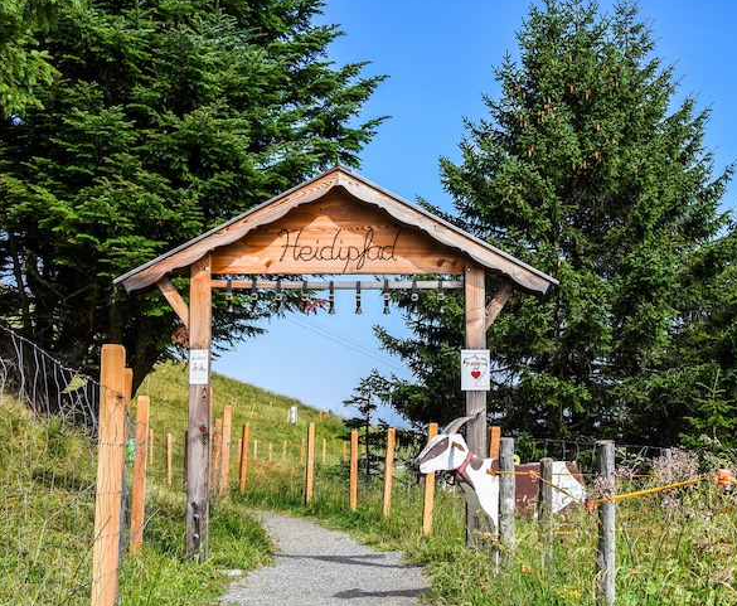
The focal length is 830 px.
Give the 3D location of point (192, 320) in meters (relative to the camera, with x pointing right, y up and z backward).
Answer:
(-2.03, -0.20, -9.58)

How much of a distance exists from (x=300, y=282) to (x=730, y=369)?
969 centimetres

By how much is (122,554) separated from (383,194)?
4.88 m

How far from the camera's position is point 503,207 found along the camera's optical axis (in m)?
17.0

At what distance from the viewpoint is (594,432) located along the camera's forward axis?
57.4 ft

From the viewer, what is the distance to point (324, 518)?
46.2 ft

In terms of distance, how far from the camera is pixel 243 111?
16.5 m

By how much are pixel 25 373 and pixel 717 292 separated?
1387cm

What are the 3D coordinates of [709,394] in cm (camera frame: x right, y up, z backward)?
(625, -168, -1518)

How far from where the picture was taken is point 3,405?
1469 centimetres

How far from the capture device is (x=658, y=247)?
16345mm

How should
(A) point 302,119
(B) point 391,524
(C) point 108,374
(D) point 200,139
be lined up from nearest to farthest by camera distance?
(C) point 108,374
(B) point 391,524
(D) point 200,139
(A) point 302,119

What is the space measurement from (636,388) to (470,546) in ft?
28.8

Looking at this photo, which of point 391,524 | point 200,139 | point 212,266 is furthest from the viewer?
point 200,139

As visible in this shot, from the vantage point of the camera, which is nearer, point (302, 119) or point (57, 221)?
point (57, 221)

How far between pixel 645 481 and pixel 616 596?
5.82ft

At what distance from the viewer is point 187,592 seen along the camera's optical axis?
753 centimetres

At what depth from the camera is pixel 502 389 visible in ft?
58.3

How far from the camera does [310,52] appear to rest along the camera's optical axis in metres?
19.3

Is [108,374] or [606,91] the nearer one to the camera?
[108,374]

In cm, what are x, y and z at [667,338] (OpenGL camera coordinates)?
(592, -70, -1644)

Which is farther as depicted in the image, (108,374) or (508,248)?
(508,248)

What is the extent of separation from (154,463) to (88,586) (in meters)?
17.5
